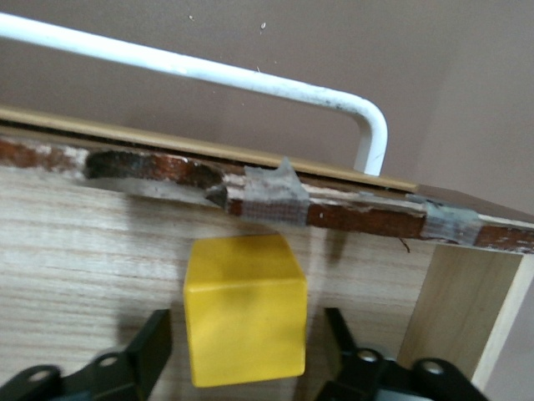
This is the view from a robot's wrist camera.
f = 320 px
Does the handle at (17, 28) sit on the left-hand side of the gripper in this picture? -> yes
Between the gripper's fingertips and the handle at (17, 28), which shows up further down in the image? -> the gripper's fingertips
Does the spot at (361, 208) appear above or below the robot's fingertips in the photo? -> above
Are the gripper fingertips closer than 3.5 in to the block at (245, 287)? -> yes
